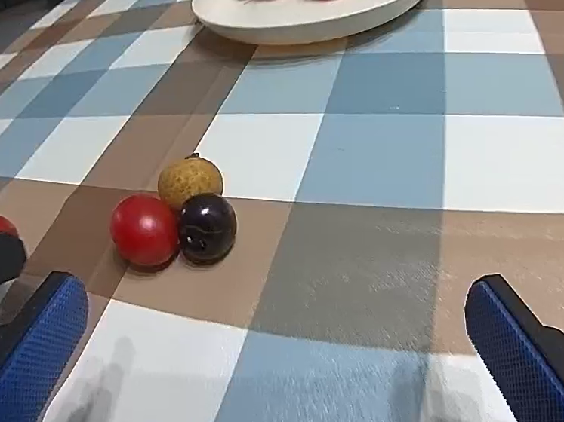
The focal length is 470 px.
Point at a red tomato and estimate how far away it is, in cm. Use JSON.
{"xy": [145, 233], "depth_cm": 18.1}
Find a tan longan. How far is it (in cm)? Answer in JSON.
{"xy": [188, 181], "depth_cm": 19.7}
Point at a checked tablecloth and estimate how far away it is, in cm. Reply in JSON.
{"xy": [405, 97], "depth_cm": 24.6}
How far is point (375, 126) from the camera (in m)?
0.233
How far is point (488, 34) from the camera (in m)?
0.278
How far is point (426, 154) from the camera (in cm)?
21.0
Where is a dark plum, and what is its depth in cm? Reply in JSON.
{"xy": [207, 229], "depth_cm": 17.9}
